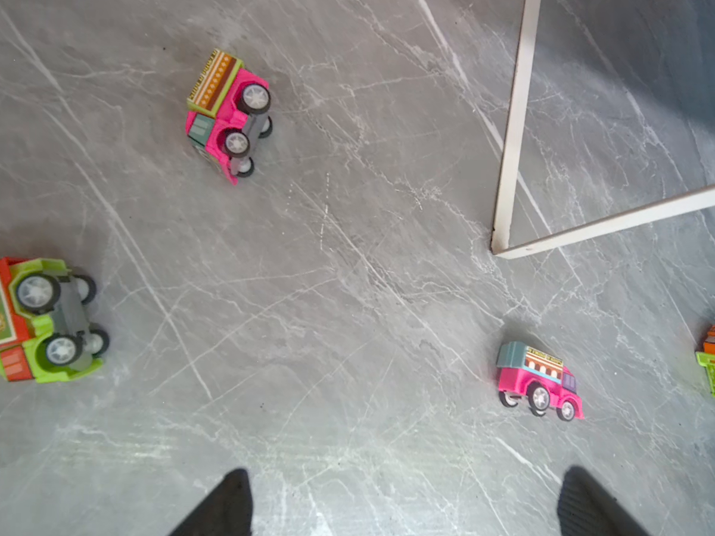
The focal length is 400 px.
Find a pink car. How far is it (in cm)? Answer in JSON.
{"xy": [538, 379], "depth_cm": 23.2}
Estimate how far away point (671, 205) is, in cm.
14.4
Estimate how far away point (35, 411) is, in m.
0.171
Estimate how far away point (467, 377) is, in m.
0.243
